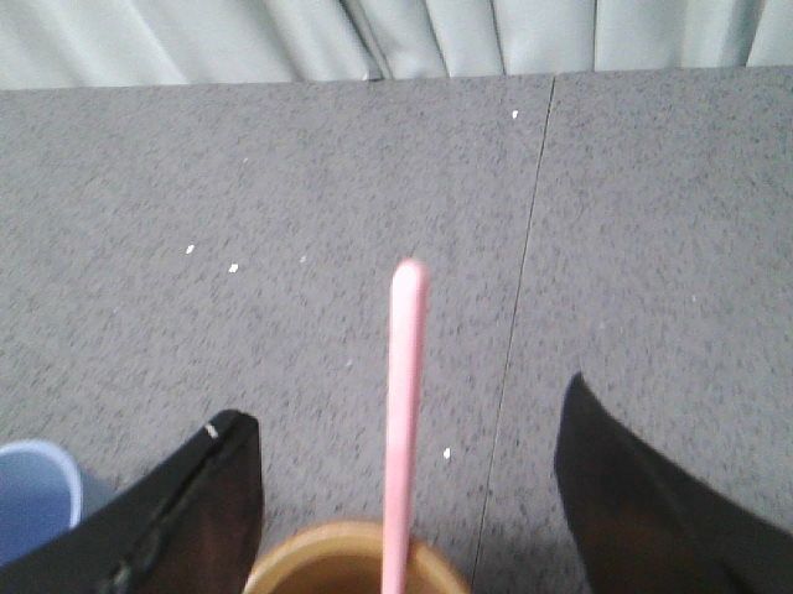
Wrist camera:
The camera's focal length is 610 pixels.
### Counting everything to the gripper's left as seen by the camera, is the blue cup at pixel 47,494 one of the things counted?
Yes

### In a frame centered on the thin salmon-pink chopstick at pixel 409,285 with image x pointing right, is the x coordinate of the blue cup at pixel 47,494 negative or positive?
Negative

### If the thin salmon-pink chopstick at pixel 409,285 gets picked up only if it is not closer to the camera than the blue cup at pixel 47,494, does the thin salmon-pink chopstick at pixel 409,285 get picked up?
No

